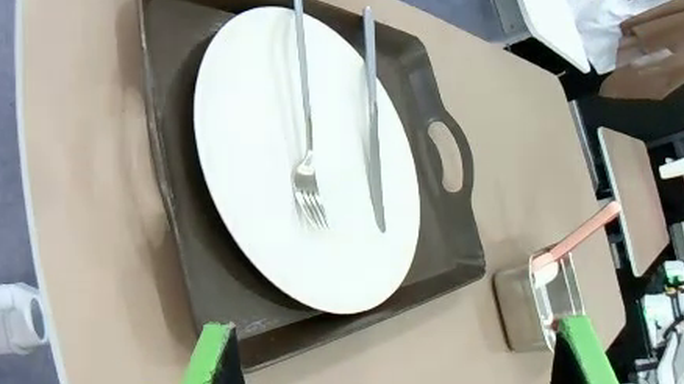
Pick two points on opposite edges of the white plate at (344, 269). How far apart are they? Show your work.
True size ≈ 25.0 cm
Edge pixels: (235, 17), (378, 304)
Apparent size = √((378 − 235)² + (304 − 17)²) = 321 px
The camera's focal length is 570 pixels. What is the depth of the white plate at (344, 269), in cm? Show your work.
Depth = focal length × true size / apparent size = 570 × 25.0 / 321 = 44.4 cm
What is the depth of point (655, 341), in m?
2.01
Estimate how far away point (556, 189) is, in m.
1.00
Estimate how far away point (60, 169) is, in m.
0.29
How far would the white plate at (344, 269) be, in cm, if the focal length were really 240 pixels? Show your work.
Depth = focal length × true size / apparent size = 240 × 25.0 / 321 = 18.7 cm
